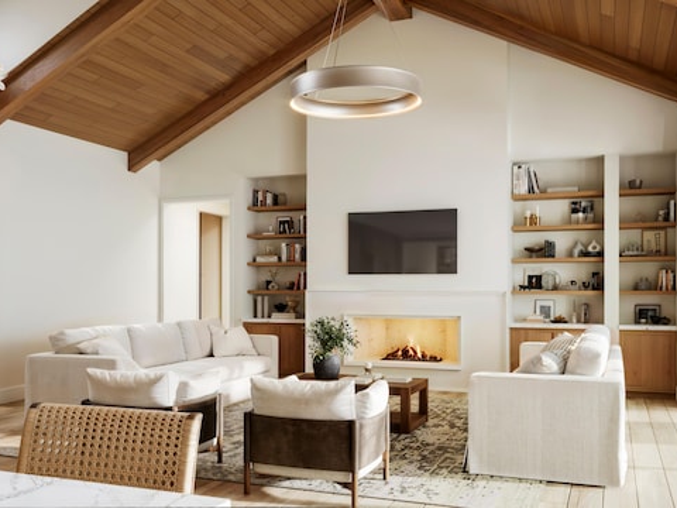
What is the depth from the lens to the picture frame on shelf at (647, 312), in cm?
801.6
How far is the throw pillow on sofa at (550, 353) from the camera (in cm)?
476.6
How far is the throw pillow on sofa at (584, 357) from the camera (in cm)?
459.8
